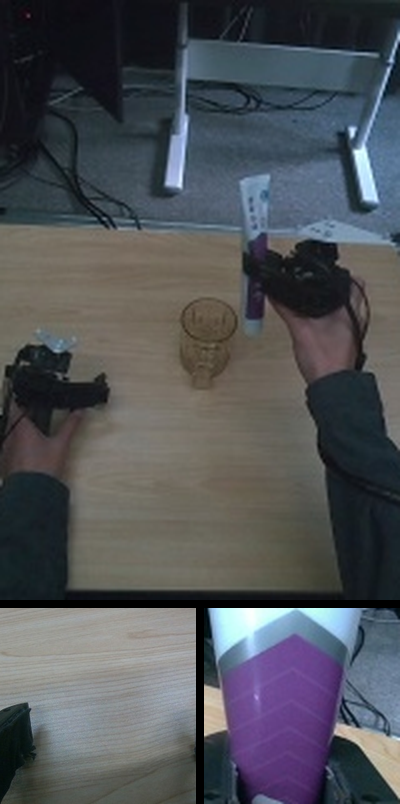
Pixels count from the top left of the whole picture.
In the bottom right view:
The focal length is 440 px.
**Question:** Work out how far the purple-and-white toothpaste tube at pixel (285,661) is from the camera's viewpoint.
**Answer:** Somewhere near 0.078 m.

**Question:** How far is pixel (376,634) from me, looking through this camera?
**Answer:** 1.802 m.

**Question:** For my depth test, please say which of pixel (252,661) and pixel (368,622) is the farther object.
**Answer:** Looks like pixel (368,622).

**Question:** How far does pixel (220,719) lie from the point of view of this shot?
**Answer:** The camera is 0.488 m from pixel (220,719).

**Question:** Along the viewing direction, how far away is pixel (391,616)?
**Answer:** 1.913 m from the camera.

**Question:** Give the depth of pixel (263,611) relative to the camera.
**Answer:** The camera is 0.075 m from pixel (263,611).

